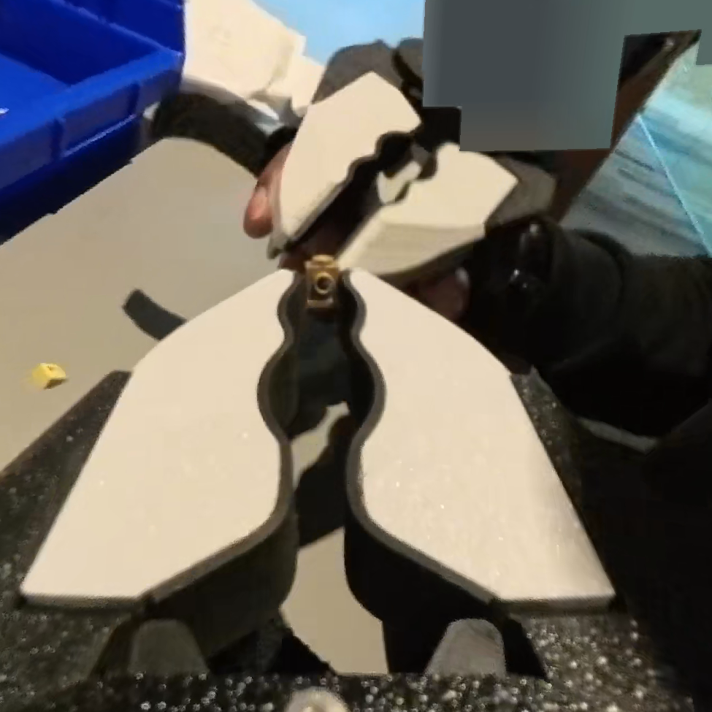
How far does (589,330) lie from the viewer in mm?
317

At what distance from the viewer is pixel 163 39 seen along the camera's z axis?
0.36 metres

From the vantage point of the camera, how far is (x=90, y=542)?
6.8 centimetres

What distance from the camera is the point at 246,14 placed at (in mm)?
464

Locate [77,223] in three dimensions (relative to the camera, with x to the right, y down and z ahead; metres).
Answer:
(-0.144, -0.069, 0.291)

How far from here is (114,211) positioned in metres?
0.31

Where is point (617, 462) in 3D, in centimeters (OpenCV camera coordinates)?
(13.5, 5.4, 31.7)

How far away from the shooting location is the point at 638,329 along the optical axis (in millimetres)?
331

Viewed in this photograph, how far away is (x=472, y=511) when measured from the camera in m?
0.07

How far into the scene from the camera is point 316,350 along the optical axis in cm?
29.1

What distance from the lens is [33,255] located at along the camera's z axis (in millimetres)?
264

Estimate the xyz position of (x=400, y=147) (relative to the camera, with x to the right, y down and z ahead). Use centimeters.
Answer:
(1.4, -7.0, 19.2)
